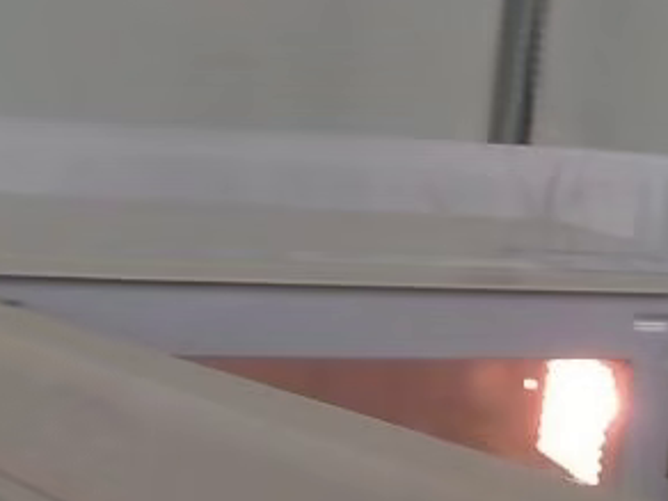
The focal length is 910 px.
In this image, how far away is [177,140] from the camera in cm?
63.7

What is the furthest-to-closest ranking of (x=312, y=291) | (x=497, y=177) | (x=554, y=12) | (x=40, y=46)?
(x=554, y=12) → (x=40, y=46) → (x=497, y=177) → (x=312, y=291)

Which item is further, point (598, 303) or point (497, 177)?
point (497, 177)

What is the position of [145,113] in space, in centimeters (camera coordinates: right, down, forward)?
(-17.6, -12.7, 84.0)

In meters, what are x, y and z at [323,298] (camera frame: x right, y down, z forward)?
(-0.004, 0.017, 0.320)

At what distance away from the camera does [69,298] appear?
0.293m

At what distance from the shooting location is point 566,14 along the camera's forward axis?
3.159 ft

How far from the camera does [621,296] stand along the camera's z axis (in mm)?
359

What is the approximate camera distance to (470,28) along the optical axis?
936 millimetres

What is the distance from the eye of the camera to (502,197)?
2.340 feet

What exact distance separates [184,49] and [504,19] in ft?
1.094

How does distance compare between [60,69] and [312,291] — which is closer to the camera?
[312,291]

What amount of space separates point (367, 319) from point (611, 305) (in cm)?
10.1

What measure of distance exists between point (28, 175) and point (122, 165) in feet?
0.209

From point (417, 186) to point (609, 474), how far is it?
13.83 inches

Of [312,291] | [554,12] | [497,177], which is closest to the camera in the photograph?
[312,291]

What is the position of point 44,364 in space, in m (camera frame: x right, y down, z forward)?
(-0.071, 0.028, 0.218)

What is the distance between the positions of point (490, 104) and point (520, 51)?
2.40 inches

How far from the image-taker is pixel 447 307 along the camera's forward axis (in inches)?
13.22

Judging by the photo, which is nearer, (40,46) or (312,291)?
(312,291)

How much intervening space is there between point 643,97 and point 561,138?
0.101 m

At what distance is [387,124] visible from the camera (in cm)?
92.2

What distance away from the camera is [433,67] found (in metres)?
0.931
